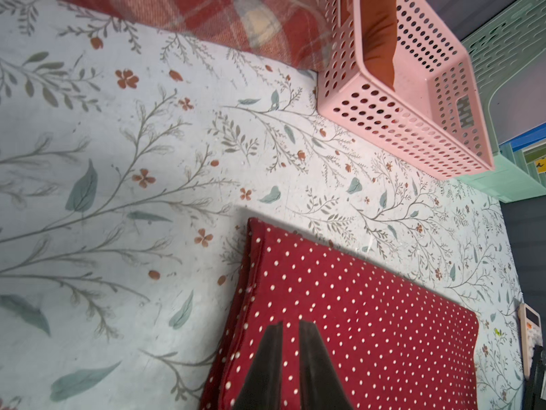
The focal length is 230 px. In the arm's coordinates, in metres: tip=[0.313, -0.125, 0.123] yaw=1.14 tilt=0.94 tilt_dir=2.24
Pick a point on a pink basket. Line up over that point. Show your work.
Pink basket: at (423, 121)
Going straight down, the gripper lands at: (214, 313)
Offset right in the image ≈ 0.222 m
Offset up in the image ≈ 0.207 m
Image right, in the arm's axes = (cos(yaw), sin(yaw)) = (cos(1.14), sin(1.14)) = (0.418, 0.909)
Image up, in the arm's axes = (-sin(yaw), cos(yaw)) = (-0.909, 0.418)
Move = offset right · image right + offset up · image up = 0.222 · (0.418, 0.909) + 0.207 · (-0.909, 0.418) = (-0.095, 0.288) m
New position = tip + move = (0.313, -0.125) + (-0.095, 0.288) = (0.218, 0.163) m
Distance to move = √((-0.095)² + 0.288²) = 0.303 m
Lined up to begin with (within 0.02 m)? 0.303 ≥ 0.02, so no
